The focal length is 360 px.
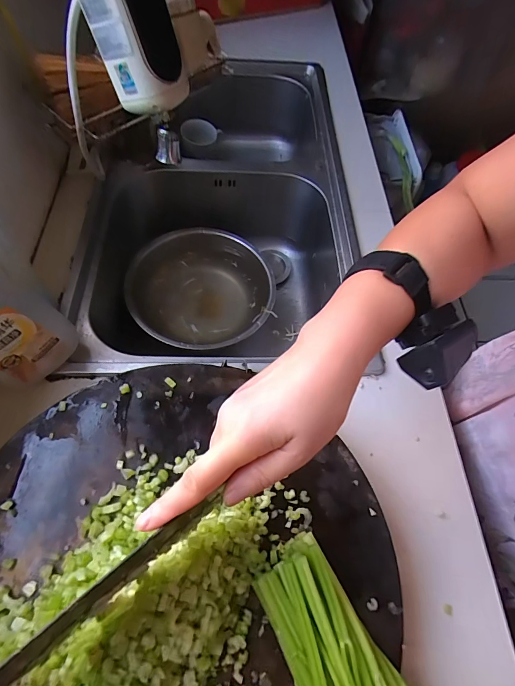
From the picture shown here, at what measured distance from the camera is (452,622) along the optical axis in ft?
1.118

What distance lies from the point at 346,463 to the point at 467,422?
203 millimetres

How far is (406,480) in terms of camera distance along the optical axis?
0.406 metres

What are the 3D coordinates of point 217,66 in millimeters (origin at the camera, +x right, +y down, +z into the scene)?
(-58, -397, 521)

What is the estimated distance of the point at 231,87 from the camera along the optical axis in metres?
0.801

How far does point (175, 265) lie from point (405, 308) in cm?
52.9

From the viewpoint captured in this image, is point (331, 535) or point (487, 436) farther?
point (487, 436)

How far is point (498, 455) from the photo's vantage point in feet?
1.334

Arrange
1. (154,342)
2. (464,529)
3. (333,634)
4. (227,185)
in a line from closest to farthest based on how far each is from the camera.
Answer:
1. (333,634)
2. (464,529)
3. (154,342)
4. (227,185)

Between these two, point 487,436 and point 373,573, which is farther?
point 487,436

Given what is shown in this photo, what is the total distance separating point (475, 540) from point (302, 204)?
0.590 meters

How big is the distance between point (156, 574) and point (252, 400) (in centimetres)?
16.8

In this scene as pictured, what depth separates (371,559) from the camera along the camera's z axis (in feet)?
1.056

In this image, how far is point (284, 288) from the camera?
752mm

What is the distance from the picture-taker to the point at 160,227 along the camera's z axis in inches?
26.91

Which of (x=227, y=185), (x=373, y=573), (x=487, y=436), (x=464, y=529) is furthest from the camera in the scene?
(x=227, y=185)

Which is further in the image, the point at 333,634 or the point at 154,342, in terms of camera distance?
the point at 154,342

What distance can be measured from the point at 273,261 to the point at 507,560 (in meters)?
0.609

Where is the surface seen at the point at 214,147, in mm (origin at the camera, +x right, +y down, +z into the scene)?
(-100, -451, 838)

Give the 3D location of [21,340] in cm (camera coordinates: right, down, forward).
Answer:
(-24.3, -0.2, 37.4)

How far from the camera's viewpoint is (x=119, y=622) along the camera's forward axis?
257 millimetres

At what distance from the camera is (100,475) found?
1.124 feet

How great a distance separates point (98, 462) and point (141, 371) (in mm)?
100
